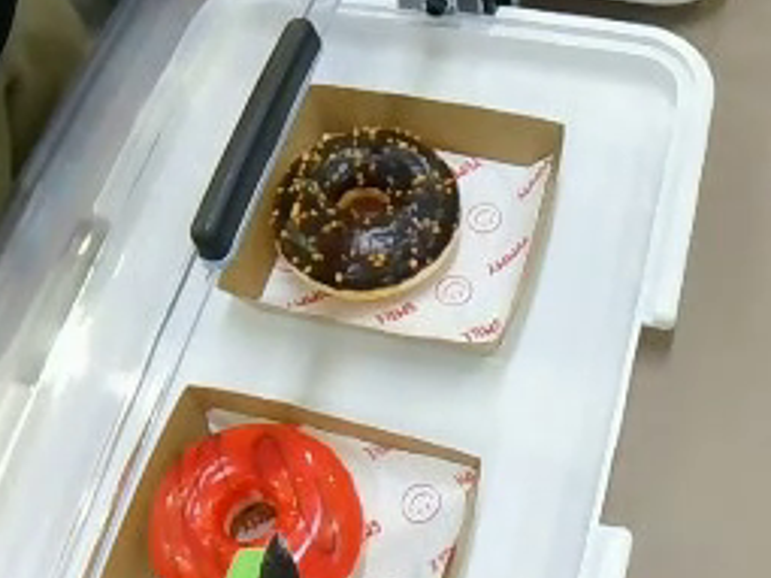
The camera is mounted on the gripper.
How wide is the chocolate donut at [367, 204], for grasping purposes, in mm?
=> 91 millimeters
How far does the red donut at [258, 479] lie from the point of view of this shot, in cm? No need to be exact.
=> 45 centimeters
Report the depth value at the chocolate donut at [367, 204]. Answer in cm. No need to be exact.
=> 53 centimeters
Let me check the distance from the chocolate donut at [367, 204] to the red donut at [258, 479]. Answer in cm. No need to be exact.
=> 15 centimeters
